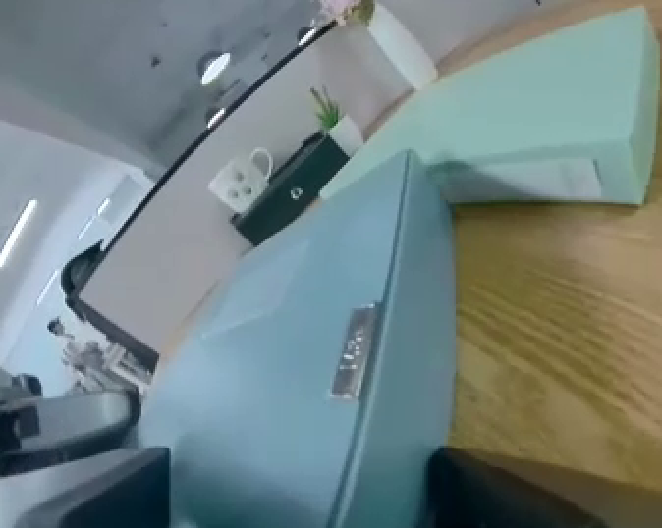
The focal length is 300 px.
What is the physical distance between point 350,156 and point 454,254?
0.432 m

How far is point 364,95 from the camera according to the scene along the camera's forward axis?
2.274 ft

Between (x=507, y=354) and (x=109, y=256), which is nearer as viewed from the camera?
(x=507, y=354)

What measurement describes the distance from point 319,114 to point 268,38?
23.318 ft

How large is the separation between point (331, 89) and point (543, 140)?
2.061ft

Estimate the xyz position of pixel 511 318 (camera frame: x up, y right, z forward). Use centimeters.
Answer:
(-2.4, 8.5, 12.8)

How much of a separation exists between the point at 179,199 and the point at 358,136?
0.395 m

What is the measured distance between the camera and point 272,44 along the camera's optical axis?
227.98 inches

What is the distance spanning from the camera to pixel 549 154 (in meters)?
0.137

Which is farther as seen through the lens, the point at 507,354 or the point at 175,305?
the point at 175,305

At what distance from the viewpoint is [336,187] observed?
34.7 centimetres

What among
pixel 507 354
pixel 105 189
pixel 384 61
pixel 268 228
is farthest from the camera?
pixel 105 189

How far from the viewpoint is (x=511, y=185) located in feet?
0.548

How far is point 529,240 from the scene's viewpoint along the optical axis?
0.500 ft

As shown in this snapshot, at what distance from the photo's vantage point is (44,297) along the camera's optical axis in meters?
3.907

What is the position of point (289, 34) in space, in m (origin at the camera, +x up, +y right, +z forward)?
(5.185, -0.798, 5.867)

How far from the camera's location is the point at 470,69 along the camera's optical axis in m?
0.343

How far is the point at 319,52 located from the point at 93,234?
5.428m

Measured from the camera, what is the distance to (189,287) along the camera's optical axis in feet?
2.094

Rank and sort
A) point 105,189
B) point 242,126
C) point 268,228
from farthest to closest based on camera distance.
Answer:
point 105,189 > point 242,126 > point 268,228

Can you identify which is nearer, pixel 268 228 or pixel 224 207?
pixel 268 228

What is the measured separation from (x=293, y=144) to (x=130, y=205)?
5077mm

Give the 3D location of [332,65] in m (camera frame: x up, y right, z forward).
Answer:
(0.470, 0.013, 0.649)
